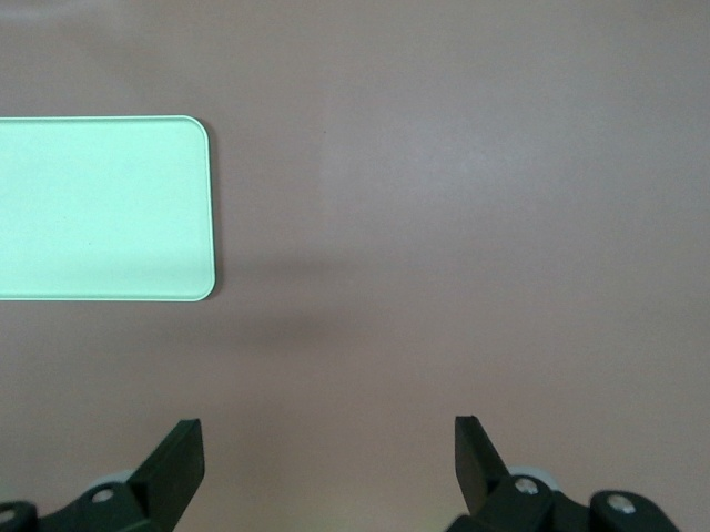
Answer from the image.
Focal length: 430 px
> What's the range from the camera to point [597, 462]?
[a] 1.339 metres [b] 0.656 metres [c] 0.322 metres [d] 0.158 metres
[b]
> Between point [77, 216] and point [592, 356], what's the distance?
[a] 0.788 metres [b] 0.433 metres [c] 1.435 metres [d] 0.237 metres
[a]
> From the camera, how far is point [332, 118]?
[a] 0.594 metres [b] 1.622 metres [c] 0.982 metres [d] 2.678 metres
[a]
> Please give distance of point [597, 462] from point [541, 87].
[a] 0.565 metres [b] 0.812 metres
[a]
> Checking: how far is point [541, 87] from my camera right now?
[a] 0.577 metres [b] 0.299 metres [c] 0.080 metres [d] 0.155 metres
[a]
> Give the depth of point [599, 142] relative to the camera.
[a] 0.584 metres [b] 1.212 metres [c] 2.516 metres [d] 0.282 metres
[a]
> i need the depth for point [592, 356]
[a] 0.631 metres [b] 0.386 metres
[a]
